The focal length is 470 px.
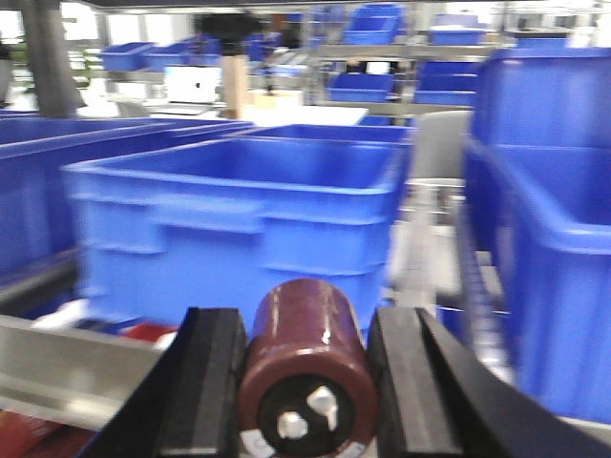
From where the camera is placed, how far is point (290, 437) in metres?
0.097

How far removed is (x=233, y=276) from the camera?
0.441 m

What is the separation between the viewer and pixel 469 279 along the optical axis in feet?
2.092

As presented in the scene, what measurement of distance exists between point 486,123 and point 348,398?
0.752 meters

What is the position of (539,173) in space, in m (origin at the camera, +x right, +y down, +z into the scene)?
(0.348, -0.061, 0.707)

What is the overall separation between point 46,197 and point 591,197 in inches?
30.30

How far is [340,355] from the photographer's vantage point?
0.099 m

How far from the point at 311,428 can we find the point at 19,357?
1.566 feet

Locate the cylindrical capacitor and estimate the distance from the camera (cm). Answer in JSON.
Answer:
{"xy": [309, 335], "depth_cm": 10.3}

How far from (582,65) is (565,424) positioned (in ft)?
2.454

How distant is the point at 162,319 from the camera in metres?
0.496

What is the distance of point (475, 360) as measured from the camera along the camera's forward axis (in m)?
0.092

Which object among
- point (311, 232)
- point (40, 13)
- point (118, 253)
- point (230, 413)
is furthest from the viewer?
point (40, 13)

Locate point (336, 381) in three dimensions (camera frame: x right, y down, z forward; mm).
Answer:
(7, 34, 98)

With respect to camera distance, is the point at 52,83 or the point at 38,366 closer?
the point at 38,366

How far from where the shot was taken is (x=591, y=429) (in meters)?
0.371

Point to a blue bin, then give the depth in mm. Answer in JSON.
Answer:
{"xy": [239, 205], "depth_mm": 427}

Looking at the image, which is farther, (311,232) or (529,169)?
(529,169)

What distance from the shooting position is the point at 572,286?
340 mm
